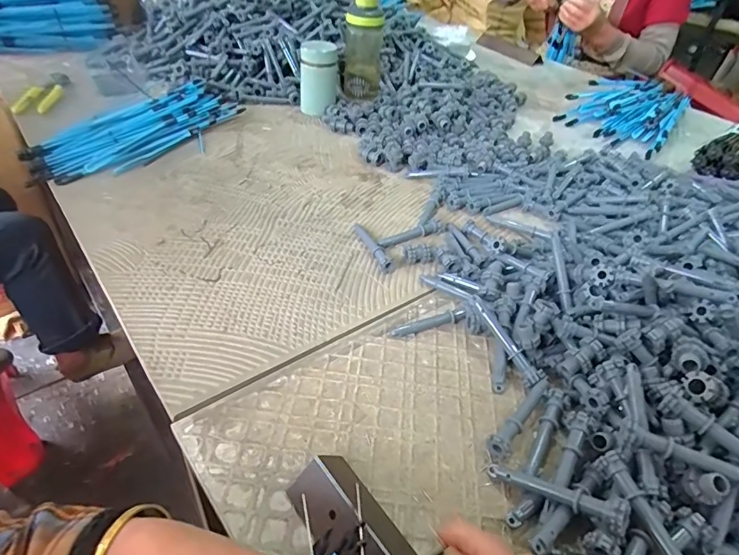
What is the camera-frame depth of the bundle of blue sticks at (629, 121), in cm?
96.5
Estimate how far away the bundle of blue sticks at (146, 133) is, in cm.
73.1
